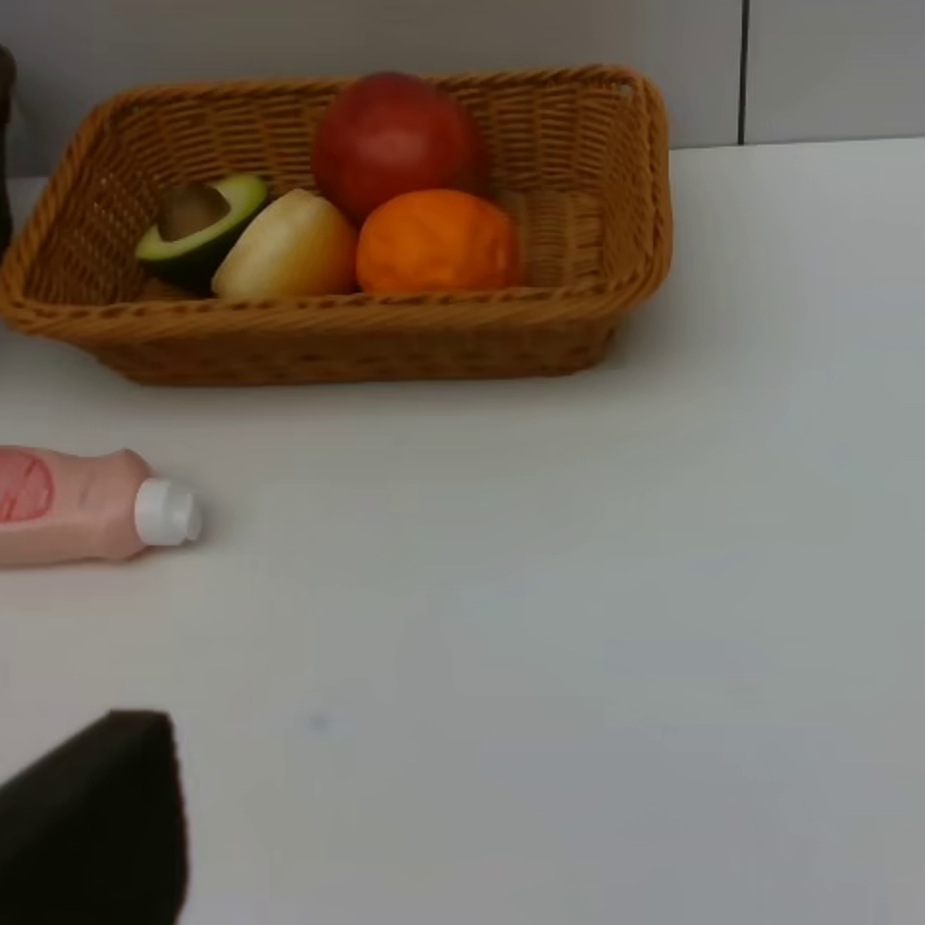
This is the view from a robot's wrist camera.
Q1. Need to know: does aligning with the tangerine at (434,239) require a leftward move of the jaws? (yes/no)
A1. Yes

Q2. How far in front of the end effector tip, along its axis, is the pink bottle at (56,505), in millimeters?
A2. 319 mm

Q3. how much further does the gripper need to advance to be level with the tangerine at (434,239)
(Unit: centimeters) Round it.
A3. 40 cm

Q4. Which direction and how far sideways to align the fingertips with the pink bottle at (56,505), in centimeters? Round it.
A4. 21 cm left

